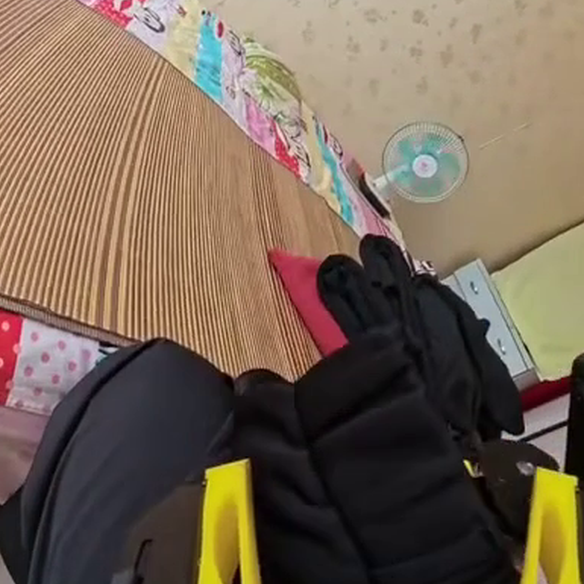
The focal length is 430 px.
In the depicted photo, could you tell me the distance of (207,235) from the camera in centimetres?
83.7

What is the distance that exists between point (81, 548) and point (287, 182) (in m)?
1.231

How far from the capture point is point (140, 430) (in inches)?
14.53

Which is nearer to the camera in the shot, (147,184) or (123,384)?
(123,384)

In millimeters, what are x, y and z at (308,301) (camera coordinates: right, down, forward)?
(35, 19, 946)

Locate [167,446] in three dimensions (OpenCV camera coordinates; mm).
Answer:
(-113, 126, 358)

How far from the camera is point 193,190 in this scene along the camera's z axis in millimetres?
898

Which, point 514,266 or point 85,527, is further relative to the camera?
point 514,266

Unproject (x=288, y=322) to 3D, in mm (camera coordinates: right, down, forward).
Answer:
(-6, 61, 892)

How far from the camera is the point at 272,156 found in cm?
142.5

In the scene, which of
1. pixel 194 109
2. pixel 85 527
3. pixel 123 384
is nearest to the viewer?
pixel 85 527

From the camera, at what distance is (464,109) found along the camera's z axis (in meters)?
2.268

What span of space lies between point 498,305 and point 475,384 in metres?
2.247

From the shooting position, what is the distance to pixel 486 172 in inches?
101.01

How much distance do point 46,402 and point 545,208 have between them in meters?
3.178

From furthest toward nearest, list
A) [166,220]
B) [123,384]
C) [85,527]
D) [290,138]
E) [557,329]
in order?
[557,329] → [290,138] → [166,220] → [123,384] → [85,527]

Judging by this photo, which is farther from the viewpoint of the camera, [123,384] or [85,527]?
[123,384]

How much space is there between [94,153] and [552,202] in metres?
2.952

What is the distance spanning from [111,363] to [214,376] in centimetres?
11.2

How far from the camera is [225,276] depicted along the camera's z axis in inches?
31.54

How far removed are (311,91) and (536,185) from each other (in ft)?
5.212

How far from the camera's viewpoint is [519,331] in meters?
2.778

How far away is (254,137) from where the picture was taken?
1415 mm
